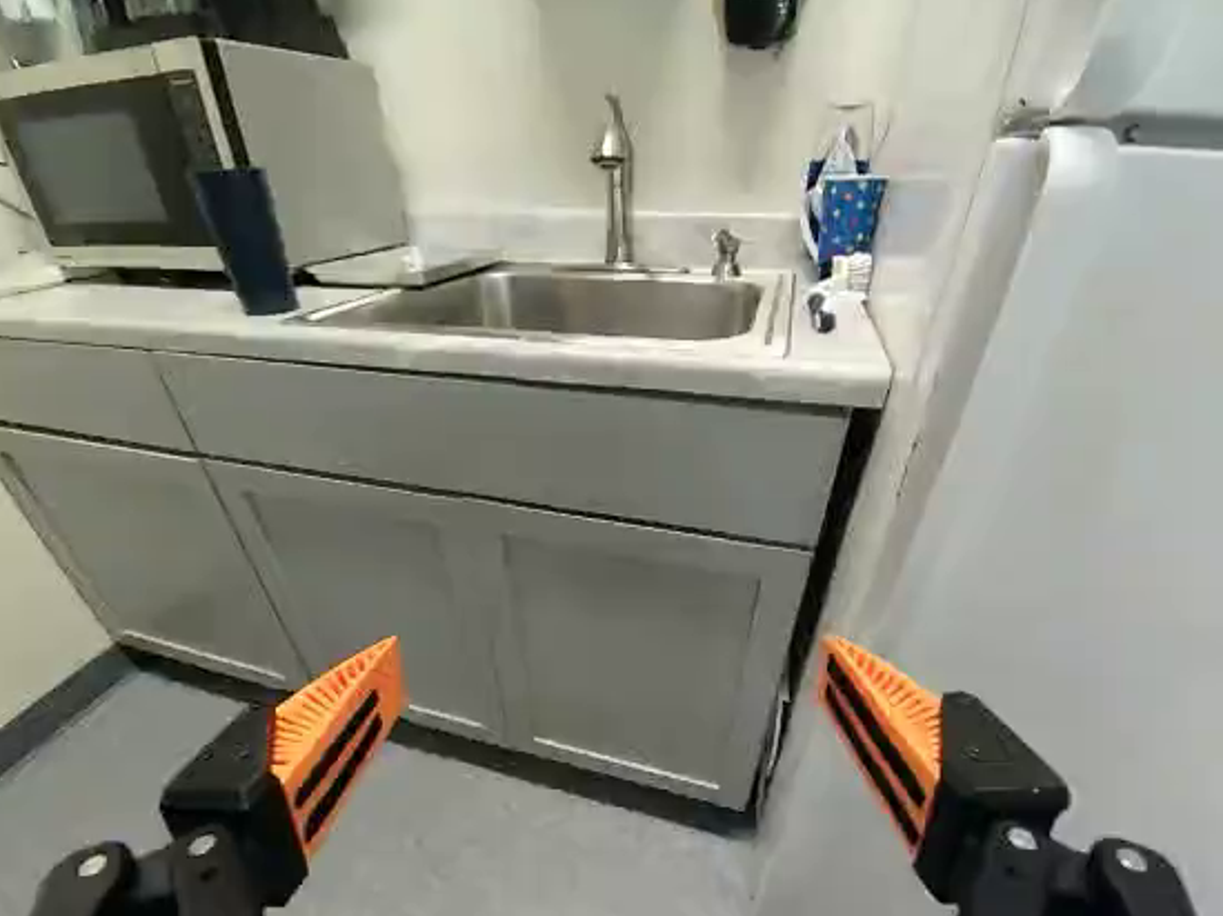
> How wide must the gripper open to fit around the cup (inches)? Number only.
2.9
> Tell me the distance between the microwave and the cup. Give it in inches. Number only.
8.9
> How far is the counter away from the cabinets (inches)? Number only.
22.2
